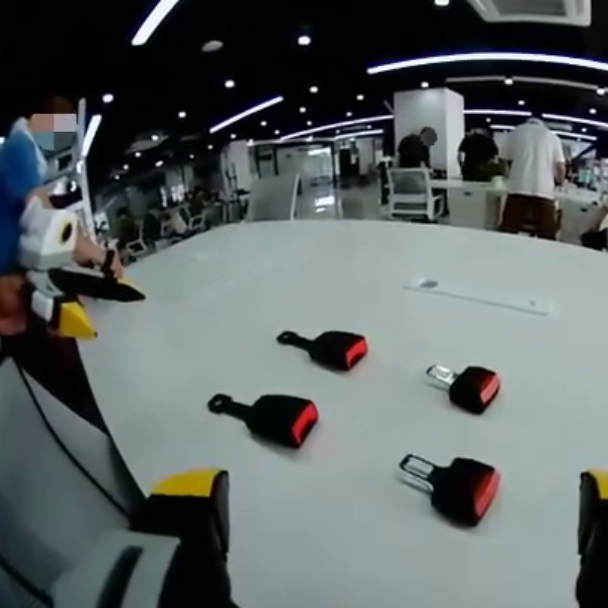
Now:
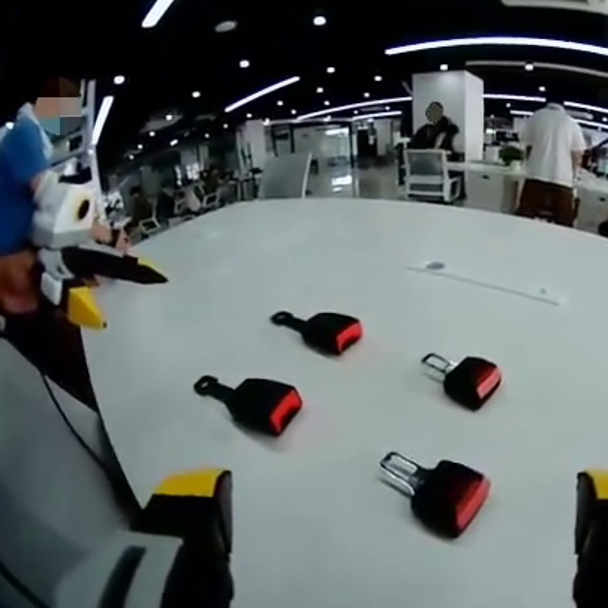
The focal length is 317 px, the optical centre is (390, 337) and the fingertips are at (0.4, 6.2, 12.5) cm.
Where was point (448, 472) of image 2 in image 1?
[463, 468]
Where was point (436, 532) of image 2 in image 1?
[455, 522]
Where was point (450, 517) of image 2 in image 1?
[468, 507]
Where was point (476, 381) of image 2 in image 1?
[479, 388]
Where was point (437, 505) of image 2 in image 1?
[455, 498]
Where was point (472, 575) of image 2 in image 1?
[487, 564]
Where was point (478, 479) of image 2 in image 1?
[490, 473]
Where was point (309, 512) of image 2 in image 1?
[335, 515]
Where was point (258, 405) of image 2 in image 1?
[277, 419]
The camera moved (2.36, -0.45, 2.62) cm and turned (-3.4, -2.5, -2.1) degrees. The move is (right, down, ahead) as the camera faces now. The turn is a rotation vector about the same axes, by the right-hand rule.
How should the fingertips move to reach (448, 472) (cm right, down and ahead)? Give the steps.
Match in image 1: (463, 468)
Lens distortion: too large to triangulate
Depth ~ 22.1 cm
Right of the camera ~ 4.4 cm
Down from the camera ~ 10.2 cm
Offset = (right, down, depth) - fingertips = (4.4, 10.2, 22.1) - (0.4, 6.2, 12.5) = (4.0, 4.0, 9.6) cm
Would closing now pinch that exact spot? no
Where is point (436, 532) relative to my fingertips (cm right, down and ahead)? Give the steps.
Match in image 1: (455, 522)
Lens distortion: large, but it mostly cancels out here
With the camera's turn undone = (455, 522) rotated by (3.4, 2.5, 2.1) degrees = (461, 502)
Parallax in y = 502 - 532 = -30 px
Pixels from centre = 502 - 337 = 165 px
Depth = (focal length * move down - pixels from centre * move ahead) / parallax = (317 * (-0.45) - 165 * 2.62) / (-30) = (-142.65 - 432.3) / (-30) = -574.95 / (-30) = 19.2 cm
Right of the camera ~ 3.2 cm
Down from the camera ~ 13.8 cm
Offset = (right, down, depth) - fingertips = (3.2, 13.8, 19.2) - (0.4, 6.2, 12.5) = (2.8, 7.6, 6.7) cm
Would closing now pinch that exact spot? no
